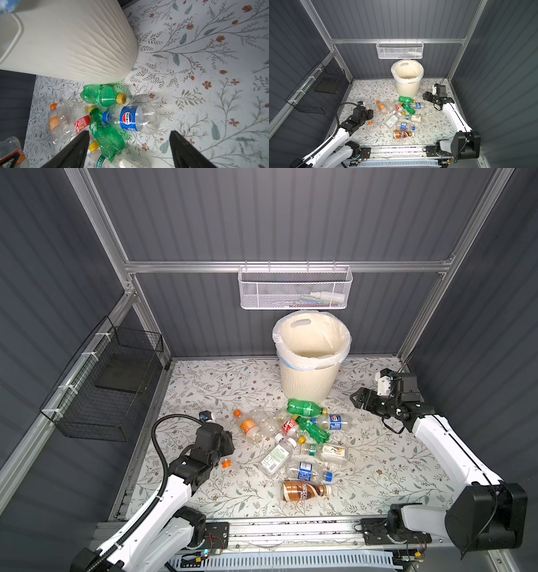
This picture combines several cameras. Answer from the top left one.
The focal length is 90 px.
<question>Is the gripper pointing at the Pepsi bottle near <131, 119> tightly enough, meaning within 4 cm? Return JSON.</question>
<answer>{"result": false}</answer>
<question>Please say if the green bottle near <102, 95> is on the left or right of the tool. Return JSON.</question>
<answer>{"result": "left"}</answer>
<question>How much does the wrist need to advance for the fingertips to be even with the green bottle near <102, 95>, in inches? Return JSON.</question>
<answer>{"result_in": 6.5}</answer>
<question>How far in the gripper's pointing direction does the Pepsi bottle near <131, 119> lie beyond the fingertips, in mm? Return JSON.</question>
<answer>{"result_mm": 97}</answer>
